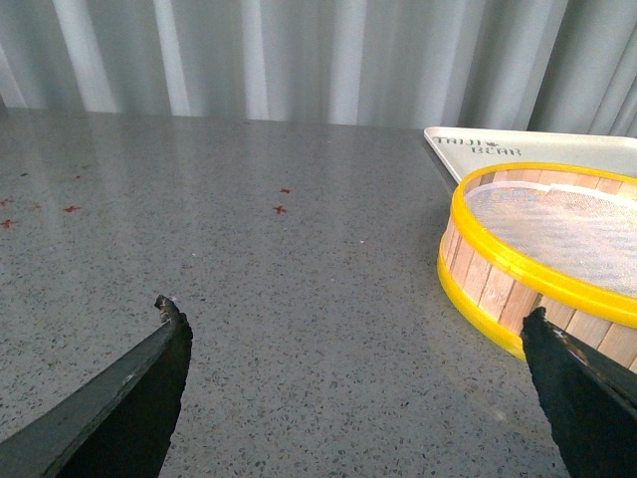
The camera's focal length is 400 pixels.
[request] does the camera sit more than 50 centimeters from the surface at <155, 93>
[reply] Yes
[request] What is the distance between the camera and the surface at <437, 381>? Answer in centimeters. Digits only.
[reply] 23.3
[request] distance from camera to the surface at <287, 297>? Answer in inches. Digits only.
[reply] 11.5
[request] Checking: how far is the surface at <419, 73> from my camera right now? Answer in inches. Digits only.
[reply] 25.9
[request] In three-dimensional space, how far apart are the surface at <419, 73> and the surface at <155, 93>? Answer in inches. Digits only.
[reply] 17.9
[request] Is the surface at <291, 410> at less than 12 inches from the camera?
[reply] Yes
